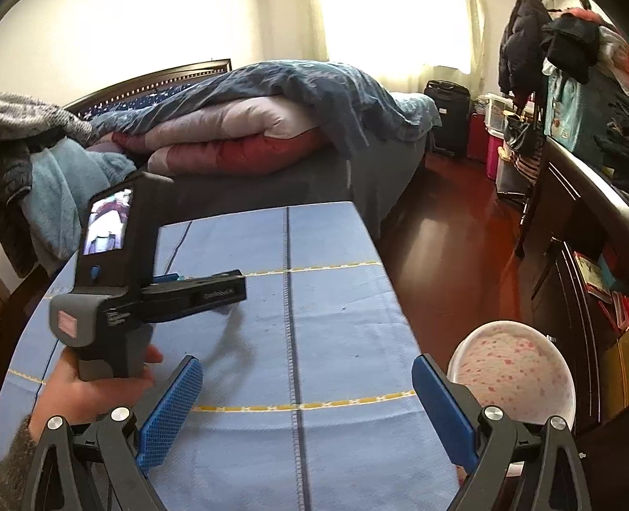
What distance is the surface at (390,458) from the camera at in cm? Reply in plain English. The surface at (390,458) sits about 14.1 cm away.
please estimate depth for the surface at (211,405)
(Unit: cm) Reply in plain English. 17.9 cm or so.
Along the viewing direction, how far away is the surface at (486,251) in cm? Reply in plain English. Its depth is about 115.5 cm.
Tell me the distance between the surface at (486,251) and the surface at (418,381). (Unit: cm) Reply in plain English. approx 134.6 cm
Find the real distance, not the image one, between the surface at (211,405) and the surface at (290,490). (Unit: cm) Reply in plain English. They're about 9.4 cm apart.
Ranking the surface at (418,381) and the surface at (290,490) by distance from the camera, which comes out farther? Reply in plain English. The surface at (290,490) is more distant.
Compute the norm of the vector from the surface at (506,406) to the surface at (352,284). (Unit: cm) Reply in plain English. Roughly 42.0 cm.
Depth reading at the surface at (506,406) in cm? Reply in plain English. Approximately 35.0 cm.
